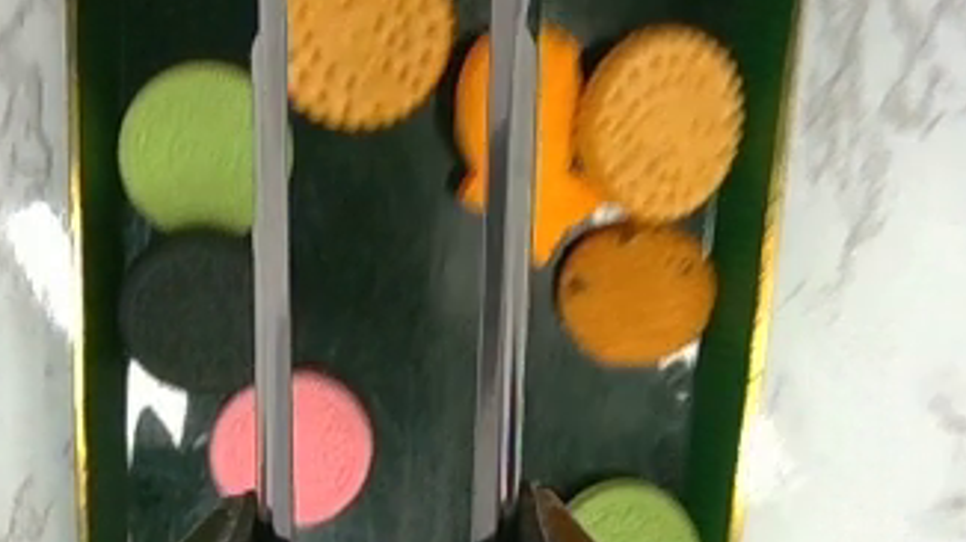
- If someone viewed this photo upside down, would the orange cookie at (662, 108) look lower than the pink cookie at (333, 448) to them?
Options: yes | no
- yes
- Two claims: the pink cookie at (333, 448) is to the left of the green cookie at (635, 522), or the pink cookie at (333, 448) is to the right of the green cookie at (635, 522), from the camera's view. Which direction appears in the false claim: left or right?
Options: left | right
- right
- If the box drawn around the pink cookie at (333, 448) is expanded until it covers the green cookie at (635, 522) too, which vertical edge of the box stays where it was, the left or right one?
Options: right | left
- left
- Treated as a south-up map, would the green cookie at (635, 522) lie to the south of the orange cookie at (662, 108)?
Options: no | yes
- no
